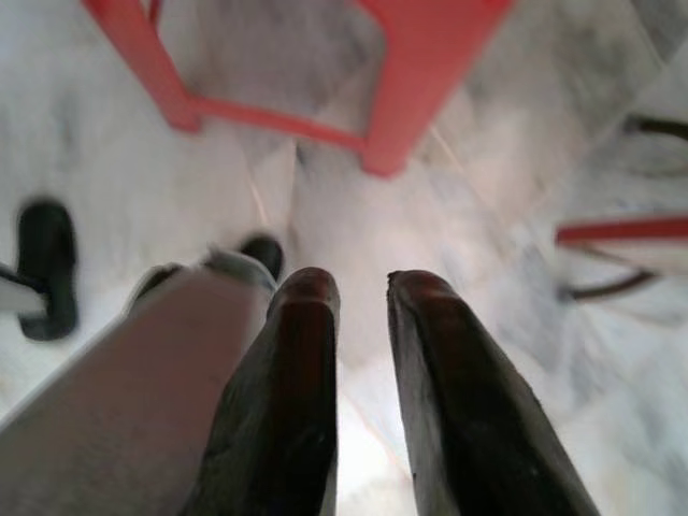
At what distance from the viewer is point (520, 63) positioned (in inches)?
24.68

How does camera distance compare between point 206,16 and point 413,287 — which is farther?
point 206,16

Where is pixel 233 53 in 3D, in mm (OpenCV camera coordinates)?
(-150, -279, 599)

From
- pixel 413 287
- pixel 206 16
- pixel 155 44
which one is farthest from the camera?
pixel 206 16

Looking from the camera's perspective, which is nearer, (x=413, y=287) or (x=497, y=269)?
(x=413, y=287)

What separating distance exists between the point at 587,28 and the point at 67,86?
0.744m

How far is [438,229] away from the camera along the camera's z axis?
2.109 feet

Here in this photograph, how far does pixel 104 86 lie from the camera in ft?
1.938

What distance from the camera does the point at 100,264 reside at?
0.613 metres

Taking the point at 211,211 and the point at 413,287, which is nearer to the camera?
the point at 413,287

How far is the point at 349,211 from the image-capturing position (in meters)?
0.631

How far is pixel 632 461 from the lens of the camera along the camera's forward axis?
0.697 meters

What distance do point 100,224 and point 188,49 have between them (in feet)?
0.893

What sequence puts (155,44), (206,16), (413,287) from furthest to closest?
(206,16)
(155,44)
(413,287)

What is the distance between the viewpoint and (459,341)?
0.221 feet

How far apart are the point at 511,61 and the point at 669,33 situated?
0.804 feet

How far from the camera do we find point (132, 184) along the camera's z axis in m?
0.606

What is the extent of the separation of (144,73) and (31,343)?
1.430 ft

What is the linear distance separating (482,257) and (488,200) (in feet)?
0.281

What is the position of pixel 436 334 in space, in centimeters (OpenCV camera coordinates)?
(1.5, 1.3, 6.9)

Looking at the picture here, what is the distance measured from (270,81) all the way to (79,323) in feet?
1.441

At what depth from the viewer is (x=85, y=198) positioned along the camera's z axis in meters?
0.604

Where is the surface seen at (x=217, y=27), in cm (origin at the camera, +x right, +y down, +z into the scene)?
(-17.1, -31.3, 59.6)
